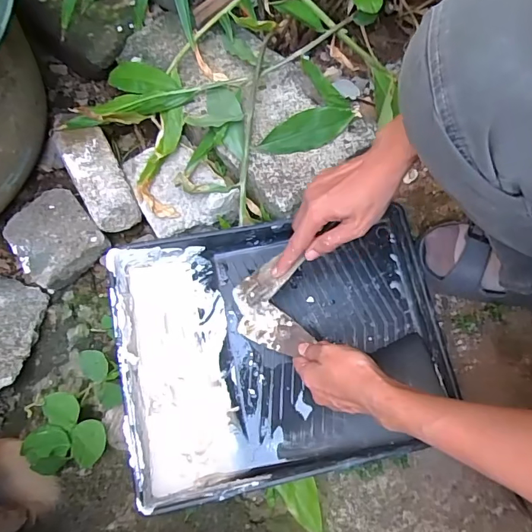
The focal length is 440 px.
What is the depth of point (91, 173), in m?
0.58
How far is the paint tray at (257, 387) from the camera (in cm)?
50.2
